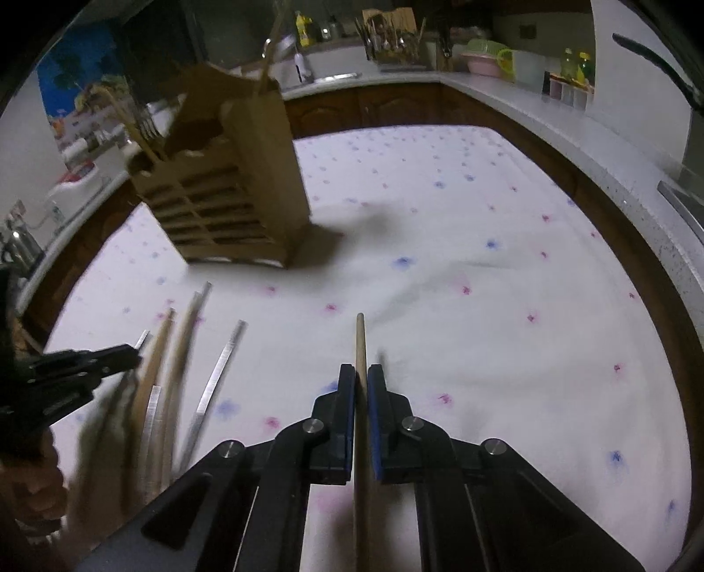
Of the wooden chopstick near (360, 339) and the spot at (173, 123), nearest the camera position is the wooden chopstick near (360, 339).
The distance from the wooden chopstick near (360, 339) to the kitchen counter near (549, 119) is 50.9 centimetres.
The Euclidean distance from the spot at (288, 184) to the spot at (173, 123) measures 14.9 centimetres.
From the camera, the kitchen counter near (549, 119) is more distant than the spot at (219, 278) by 8.0 centimetres.
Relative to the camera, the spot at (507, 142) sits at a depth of 32.4 centimetres.
